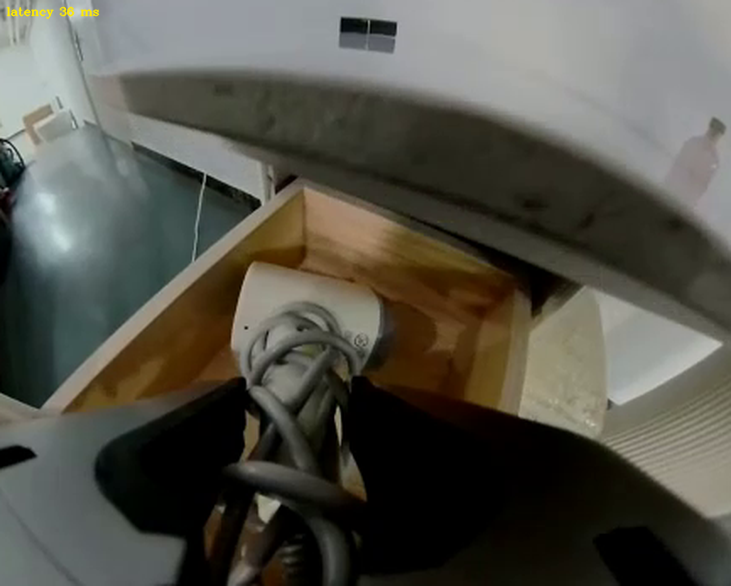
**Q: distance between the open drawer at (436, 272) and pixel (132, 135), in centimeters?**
229 centimetres

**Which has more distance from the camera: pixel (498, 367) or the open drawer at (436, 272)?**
the open drawer at (436, 272)

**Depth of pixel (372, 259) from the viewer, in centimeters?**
25 centimetres

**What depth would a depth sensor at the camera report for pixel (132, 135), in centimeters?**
116 centimetres

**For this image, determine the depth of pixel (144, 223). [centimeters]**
90 centimetres

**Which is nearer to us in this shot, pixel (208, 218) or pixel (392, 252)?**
pixel (392, 252)

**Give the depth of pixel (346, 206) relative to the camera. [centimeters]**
21 centimetres

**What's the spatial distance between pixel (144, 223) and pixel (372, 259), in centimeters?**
127 centimetres

